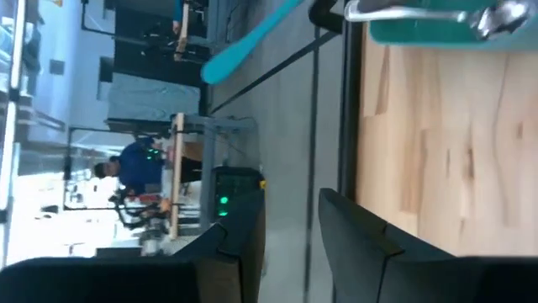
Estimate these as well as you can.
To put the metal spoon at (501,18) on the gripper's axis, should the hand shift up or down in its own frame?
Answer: Up.
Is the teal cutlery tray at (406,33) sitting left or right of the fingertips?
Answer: Right.
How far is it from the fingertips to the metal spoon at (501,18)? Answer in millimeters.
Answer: About 228 millimeters.
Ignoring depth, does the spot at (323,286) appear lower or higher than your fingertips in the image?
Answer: Lower.
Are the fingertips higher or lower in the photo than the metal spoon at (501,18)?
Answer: Lower.
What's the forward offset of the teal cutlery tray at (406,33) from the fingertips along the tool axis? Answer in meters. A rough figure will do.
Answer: About 0.21 meters.
